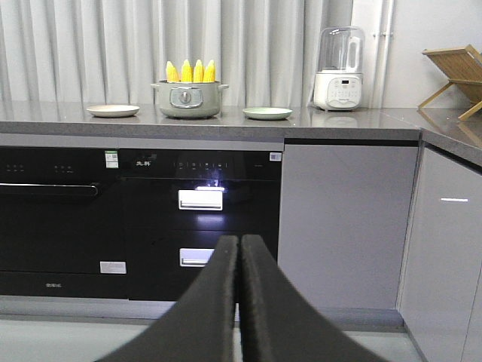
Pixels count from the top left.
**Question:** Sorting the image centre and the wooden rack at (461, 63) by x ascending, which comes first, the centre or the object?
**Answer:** the centre

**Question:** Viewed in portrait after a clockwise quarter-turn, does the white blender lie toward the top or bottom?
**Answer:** bottom

